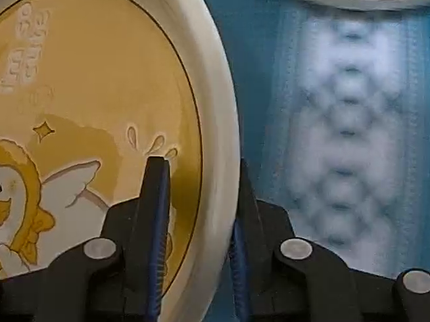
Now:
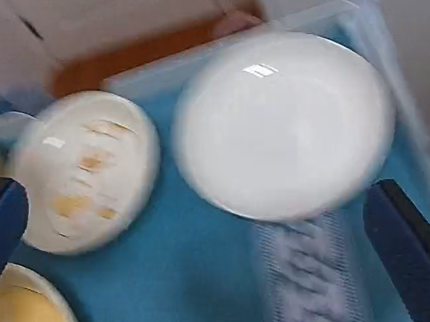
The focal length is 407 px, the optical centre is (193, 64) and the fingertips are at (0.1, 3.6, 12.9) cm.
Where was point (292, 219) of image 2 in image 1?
[348, 5]
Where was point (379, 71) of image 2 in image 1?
out of view
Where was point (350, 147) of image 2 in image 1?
out of view
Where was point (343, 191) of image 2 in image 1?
out of view
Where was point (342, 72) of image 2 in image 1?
out of view
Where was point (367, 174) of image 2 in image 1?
out of view
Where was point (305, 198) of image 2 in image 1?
out of view
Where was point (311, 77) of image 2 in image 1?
out of view
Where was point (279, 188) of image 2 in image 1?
out of view
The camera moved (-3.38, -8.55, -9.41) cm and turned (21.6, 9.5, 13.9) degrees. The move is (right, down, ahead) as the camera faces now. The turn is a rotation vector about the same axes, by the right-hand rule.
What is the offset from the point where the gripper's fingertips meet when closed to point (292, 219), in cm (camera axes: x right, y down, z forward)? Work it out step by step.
Match in image 1: (348, 5)
Lens distortion: too large to triangulate
Estimated depth: about 29.0 cm
Right of the camera: about 7.6 cm
Down from the camera: about 11.9 cm
Offset = (right, down, depth) - fingertips = (7.6, 11.9, 29.0) - (0.1, 3.6, 12.9) = (7.5, 8.3, 16.1) cm
Between the fingers? no
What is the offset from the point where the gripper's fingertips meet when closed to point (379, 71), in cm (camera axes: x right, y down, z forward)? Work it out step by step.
Match in image 1: out of view, so can't triangulate
Estimated depth: about 32.8 cm
Right of the camera: about 16.2 cm
Down from the camera: about 0.6 cm
Offset = (right, down, depth) - fingertips = (16.2, 0.6, 32.8) - (0.1, 3.6, 12.9) = (16.1, -3.0, 19.9) cm
Between the fingers? no
